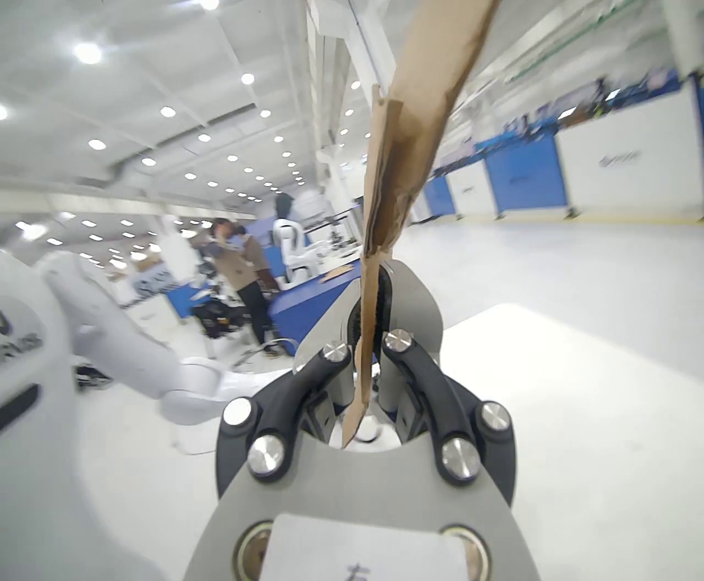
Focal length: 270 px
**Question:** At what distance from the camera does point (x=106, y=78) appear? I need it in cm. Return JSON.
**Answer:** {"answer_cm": 304.0}

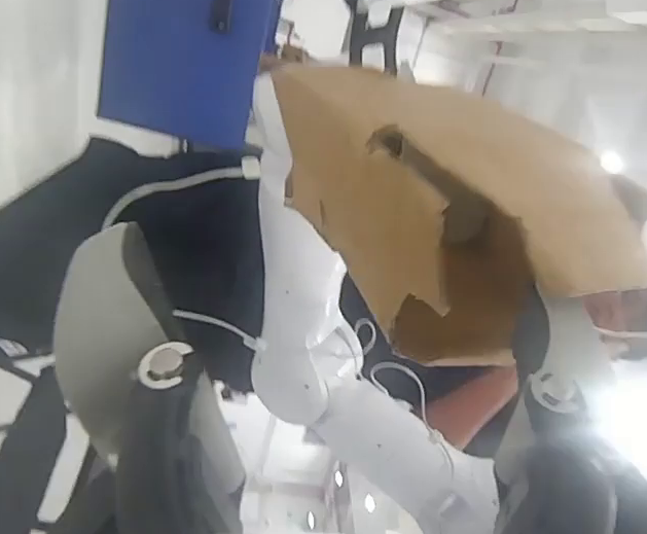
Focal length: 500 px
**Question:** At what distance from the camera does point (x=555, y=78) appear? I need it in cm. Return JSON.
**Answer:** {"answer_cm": 668.9}

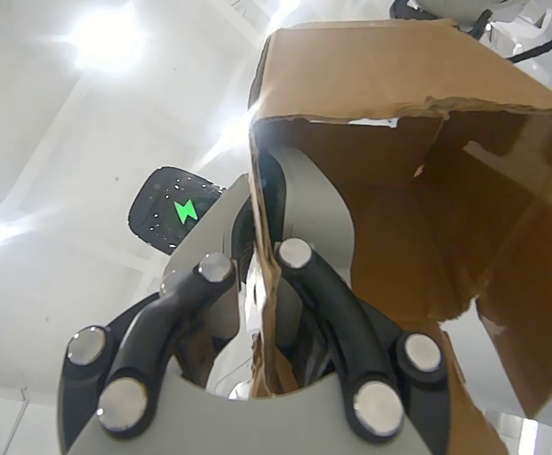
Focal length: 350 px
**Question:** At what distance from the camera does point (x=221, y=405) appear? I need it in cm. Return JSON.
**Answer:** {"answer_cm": 6.3}

